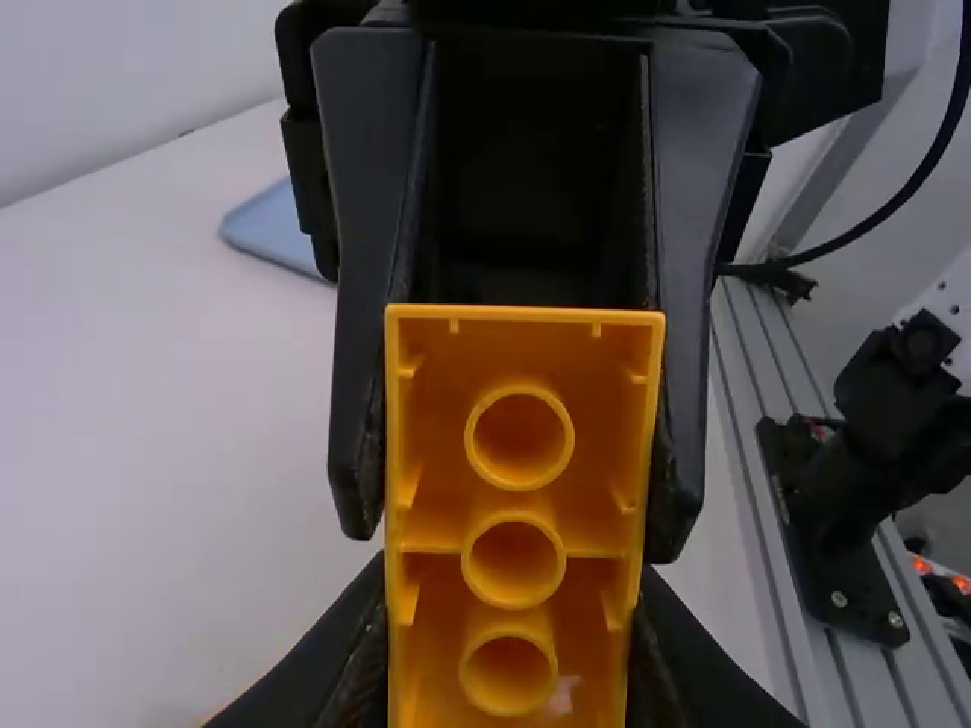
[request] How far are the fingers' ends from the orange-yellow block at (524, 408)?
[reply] 36 millimeters.
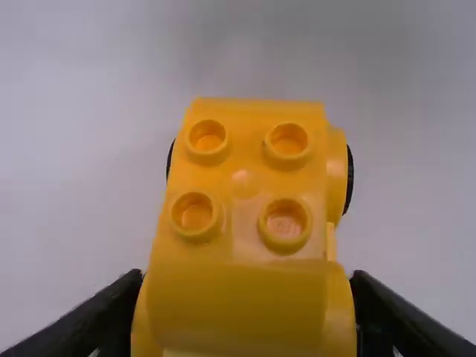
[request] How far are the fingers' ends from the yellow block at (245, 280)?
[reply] 40 millimeters.
